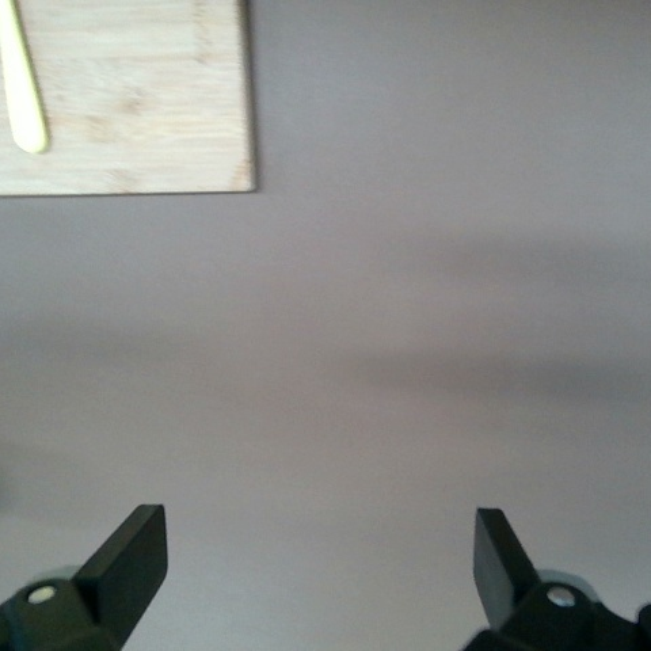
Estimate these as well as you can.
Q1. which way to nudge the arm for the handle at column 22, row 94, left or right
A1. left

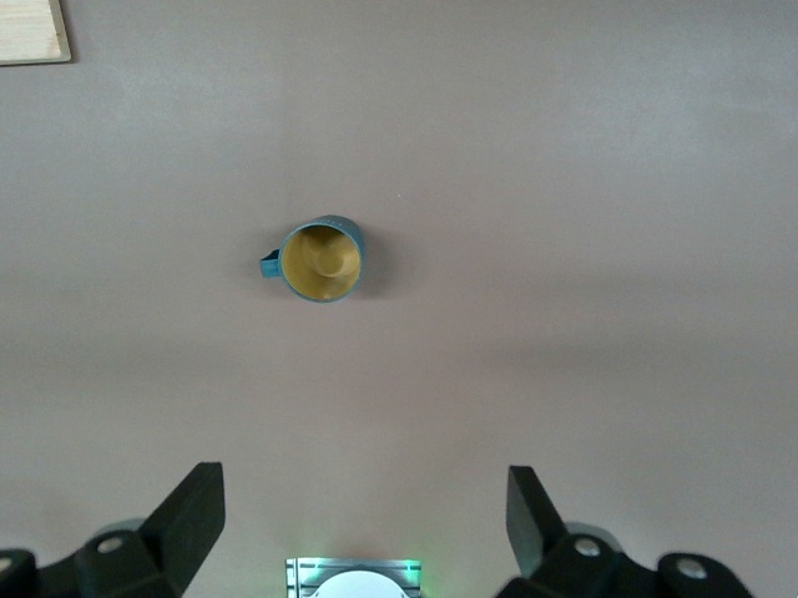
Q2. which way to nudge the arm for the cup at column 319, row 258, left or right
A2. left

